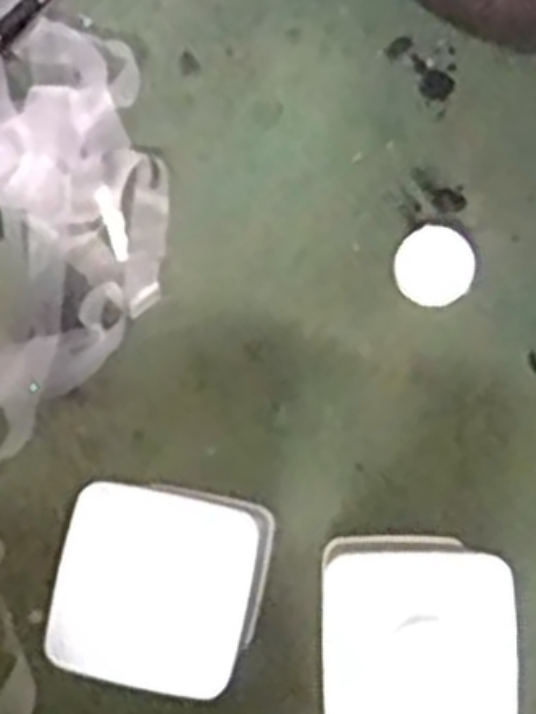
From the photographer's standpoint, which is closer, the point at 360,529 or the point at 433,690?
the point at 433,690

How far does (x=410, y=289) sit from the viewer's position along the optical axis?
68.7cm

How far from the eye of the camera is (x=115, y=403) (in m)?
0.687

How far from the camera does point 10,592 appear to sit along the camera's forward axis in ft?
2.216

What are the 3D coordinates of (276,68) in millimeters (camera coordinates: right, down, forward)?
(5, -172, 706)

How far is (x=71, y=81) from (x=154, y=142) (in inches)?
2.58

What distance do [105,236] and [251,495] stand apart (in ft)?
0.567

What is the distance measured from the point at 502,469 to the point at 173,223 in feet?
0.780

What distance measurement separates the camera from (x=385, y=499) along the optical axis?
0.675 m

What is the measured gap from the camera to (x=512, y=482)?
67.5 cm

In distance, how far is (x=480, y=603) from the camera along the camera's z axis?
0.496 m

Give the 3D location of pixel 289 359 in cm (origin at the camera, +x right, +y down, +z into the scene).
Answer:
(1.3, 0.1, 69.4)

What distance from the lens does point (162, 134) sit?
70.1 cm

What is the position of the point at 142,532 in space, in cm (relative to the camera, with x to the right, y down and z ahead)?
(-5.3, 7.4, 50.9)

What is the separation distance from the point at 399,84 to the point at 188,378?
21.7cm

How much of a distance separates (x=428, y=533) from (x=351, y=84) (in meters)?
0.268

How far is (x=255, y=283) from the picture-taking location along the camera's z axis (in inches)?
27.58

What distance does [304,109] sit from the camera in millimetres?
708

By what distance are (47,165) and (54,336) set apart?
0.099m

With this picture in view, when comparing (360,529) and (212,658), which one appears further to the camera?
(360,529)
